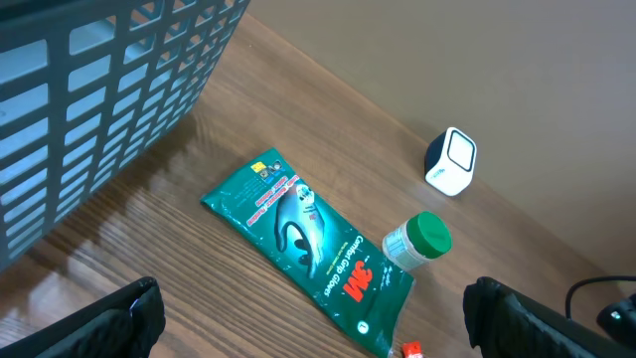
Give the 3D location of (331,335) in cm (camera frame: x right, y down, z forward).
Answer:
(1.4, 18.3, 37.7)

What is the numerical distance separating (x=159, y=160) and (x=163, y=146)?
2.3 cm

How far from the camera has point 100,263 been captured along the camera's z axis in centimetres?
29.8

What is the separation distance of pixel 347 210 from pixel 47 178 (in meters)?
0.378

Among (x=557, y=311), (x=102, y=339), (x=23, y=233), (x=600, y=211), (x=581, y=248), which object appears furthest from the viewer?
(x=581, y=248)

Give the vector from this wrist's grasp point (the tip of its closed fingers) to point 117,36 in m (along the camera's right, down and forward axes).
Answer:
(-0.109, -0.112, 0.079)

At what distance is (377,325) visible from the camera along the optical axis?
40.5 centimetres

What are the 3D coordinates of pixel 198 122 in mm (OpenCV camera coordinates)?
(-171, -80, 454)

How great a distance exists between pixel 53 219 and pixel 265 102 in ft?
1.169

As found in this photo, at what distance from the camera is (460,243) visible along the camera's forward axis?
62.6 centimetres

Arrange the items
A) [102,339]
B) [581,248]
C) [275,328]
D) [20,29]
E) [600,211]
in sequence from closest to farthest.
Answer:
[102,339] → [20,29] → [275,328] → [600,211] → [581,248]

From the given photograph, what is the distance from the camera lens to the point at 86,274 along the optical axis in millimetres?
287

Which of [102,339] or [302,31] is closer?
[102,339]

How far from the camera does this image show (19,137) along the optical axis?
160 millimetres

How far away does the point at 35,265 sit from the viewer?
0.896ft

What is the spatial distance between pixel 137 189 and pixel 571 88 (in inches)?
31.11

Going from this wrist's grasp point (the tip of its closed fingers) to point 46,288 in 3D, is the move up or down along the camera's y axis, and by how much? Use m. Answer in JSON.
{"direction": "down", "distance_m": 0.058}

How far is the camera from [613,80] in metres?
0.616

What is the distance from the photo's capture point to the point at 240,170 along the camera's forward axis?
1.379 ft

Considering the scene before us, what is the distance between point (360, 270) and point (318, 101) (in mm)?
352

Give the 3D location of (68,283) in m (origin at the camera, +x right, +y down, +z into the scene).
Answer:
(-0.218, 0.090, 0.277)

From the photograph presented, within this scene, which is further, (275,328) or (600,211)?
(600,211)

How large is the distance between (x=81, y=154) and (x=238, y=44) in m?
0.449

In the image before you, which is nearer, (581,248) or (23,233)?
(23,233)

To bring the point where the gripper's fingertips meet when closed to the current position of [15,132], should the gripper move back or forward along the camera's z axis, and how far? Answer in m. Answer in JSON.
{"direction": "forward", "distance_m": 0.054}

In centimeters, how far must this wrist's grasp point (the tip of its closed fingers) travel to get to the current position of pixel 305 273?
30.6

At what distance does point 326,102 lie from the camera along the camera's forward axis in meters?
0.657
